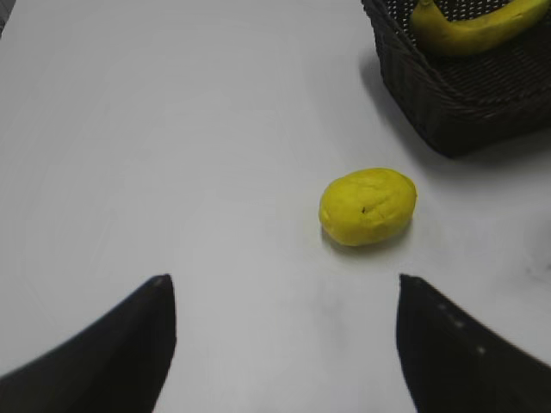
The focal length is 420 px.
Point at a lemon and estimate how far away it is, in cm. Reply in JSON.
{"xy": [368, 206], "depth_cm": 33.3}
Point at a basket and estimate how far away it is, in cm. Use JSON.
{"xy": [456, 103], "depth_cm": 32.9}
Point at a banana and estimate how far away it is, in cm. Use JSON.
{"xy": [473, 29], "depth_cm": 44.3}
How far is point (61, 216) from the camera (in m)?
0.408
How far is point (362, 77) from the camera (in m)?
0.488
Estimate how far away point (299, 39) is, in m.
0.529
